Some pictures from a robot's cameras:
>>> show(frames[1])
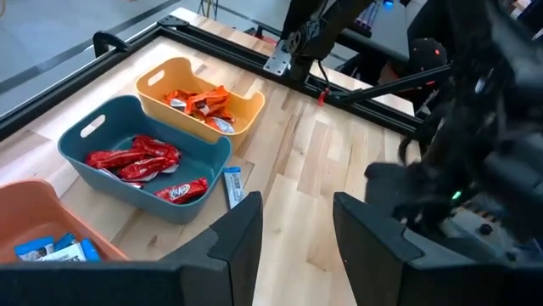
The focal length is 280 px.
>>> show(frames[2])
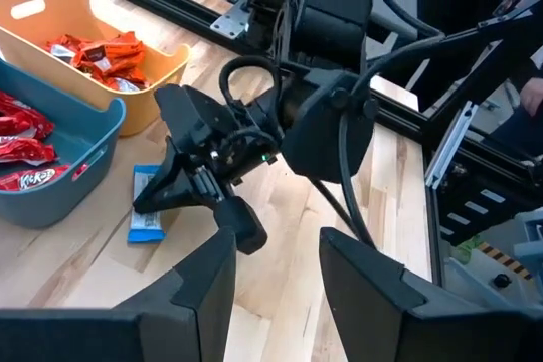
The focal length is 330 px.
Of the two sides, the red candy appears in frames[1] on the left.
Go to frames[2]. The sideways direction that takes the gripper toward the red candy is left.
